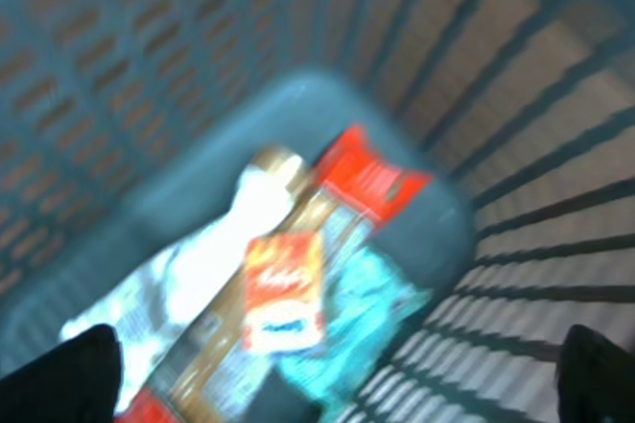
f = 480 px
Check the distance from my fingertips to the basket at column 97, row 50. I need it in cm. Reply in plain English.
Distance from the fingertips to the basket: 21.1 centimetres.
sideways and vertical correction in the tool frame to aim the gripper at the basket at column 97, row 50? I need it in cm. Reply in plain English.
To center the basket at column 97, row 50 on the tool axis, the gripper moves 11.9 centimetres to the left and 2.7 centimetres up.
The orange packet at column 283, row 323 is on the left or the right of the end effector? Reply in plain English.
Relative to the end effector, the orange packet at column 283, row 323 falls on the left.
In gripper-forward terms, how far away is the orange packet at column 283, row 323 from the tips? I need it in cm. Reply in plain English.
The remaining forward travel before the fingers are even with the orange packet at column 283, row 323 is 18.1 centimetres.
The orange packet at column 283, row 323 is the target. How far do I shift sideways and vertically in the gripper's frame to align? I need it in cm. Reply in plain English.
In the gripper's frame, pointing the fingers straight at the orange packet at column 283, row 323 calls for a shift of 3.5 centimetres to the left and 15.8 centimetres down.
